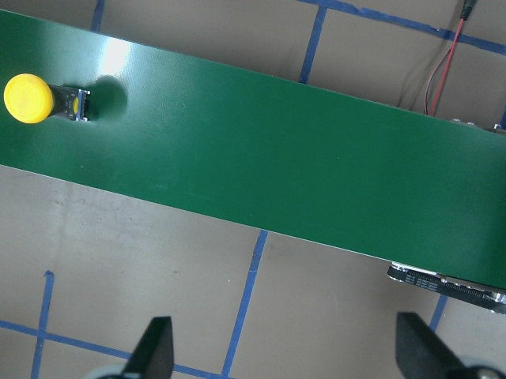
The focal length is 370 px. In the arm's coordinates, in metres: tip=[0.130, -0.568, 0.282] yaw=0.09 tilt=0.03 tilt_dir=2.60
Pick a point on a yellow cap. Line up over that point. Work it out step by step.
Yellow cap: at (28, 99)
Spot straight below the gripper: (271, 226)
Gap right in the picture ≈ -0.193 m
Gap up in the picture ≈ 0.122 m
Picture right, in the arm's axes = (cos(yaw), sin(yaw)) = (cos(0.09), sin(0.09)) = (0.996, 0.090)
Picture up, in the arm's axes = (-sin(yaw), cos(yaw)) = (-0.090, 0.996)
Move = gap right × picture right + gap up × picture up = -0.193 × (0.996, 0.090) + 0.122 × (-0.090, 0.996) = (-0.203, 0.104) m
Goal = tip + move = (0.130, -0.568) + (-0.203, 0.104) = (-0.073, -0.464) m
Length of the move = √((-0.203)² + 0.104²) = 0.228 m
Lined up before the move (within 0.02 m)? 0.228 ≥ 0.02, so no
